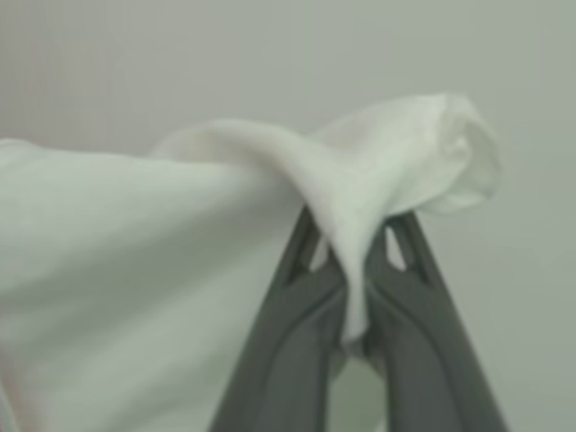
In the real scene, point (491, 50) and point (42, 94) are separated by 262 millimeters, point to point.
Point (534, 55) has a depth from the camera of 332 millimeters.
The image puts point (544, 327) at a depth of 370 millimeters.
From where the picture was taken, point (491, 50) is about 335 millimeters away.
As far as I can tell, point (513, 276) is 363 millimeters from the camera.
